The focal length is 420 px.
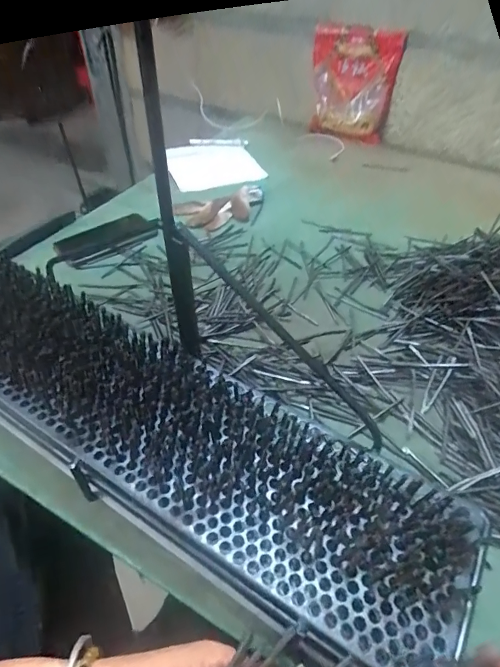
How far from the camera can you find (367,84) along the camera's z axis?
1.01m

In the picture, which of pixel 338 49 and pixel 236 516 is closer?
pixel 236 516

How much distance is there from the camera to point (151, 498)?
329 mm

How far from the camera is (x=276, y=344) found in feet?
1.83

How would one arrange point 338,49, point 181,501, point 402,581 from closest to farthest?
point 402,581, point 181,501, point 338,49

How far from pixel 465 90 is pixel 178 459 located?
1.04m

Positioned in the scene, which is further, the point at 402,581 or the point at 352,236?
the point at 352,236

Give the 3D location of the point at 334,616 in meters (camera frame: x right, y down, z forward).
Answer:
(0.056, 0.185, 0.276)

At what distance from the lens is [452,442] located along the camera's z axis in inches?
18.33

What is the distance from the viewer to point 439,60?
0.94 metres

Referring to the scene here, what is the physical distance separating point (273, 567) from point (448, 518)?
137 mm

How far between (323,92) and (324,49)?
0.10 m

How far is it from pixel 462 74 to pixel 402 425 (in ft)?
2.84

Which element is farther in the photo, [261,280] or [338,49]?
[338,49]

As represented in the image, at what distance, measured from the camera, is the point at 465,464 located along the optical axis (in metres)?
0.45

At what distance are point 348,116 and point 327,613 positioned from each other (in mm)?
1065

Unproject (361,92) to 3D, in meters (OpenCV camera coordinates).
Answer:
(0.271, -0.585, 1.022)

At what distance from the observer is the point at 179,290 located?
37.2 centimetres

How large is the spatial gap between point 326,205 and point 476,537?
77.3 cm

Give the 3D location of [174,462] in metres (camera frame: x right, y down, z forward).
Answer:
(-0.062, 0.106, 0.346)

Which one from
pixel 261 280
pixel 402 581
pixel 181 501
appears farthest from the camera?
pixel 261 280

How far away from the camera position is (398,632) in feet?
0.89

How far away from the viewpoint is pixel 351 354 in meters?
0.56
